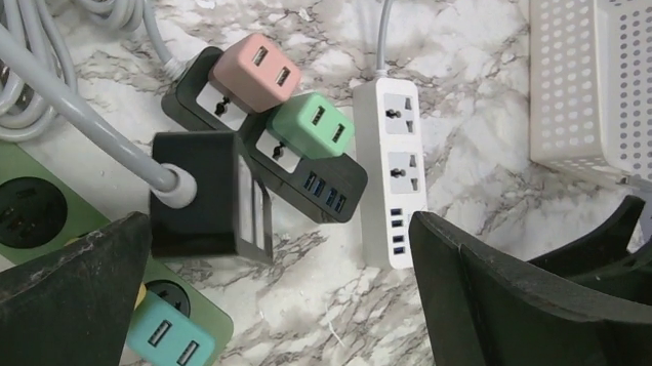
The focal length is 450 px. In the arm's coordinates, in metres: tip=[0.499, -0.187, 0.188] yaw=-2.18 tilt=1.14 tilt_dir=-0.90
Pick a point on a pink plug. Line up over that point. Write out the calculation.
Pink plug: pixel (255, 74)
Going straight down, the gripper lands at: (155, 235)
Gap right in the picture ≈ 0.031 m
Gap up in the picture ≈ 0.089 m
Picture right, in the arm's axes = (cos(yaw), sin(yaw)) = (cos(-2.18), sin(-2.18)) = (-0.572, -0.820)
Picture up, in the arm's axes = (-sin(yaw), cos(yaw)) = (0.820, -0.572)
Move = gap right × picture right + gap up × picture up = 0.031 × (-0.572, -0.820) + 0.089 × (0.820, -0.572) = (0.055, -0.076) m
Goal = tip + move = (0.499, -0.187) + (0.055, -0.076) = (0.554, -0.263) m
Length of the move = √(0.055² + (-0.076)²) = 0.094 m
Lined up to begin with (within 0.02 m)? 0.094 ≥ 0.02, so no
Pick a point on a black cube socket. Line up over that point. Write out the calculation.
Black cube socket: pixel (221, 227)
Going straight down, the gripper lands at: (155, 235)
Gap right in the picture ≈ -0.014 m (measured in the arm's xy plane; from this camera angle, the point appears right of the landing spot)
Gap up in the picture ≈ -0.001 m
Picture right, in the arm's axes = (cos(yaw), sin(yaw)) = (cos(-2.18), sin(-2.18)) = (-0.572, -0.820)
Picture up, in the arm's axes = (-sin(yaw), cos(yaw)) = (0.820, -0.572)
Move = gap right × picture right + gap up × picture up = -0.014 × (-0.572, -0.820) + (-0.001) × (0.820, -0.572) = (0.007, 0.012) m
Goal = tip + move = (0.499, -0.187) + (0.007, 0.012) = (0.506, -0.175) m
Length of the move = √(0.007² + 0.012²) = 0.014 m
Lined up to begin with (within 0.02 m)? 0.014 < 0.02, so yes
